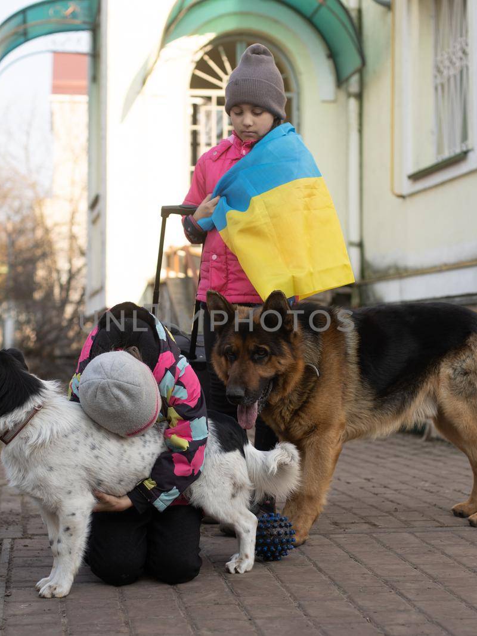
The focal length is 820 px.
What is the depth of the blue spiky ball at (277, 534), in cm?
393.6
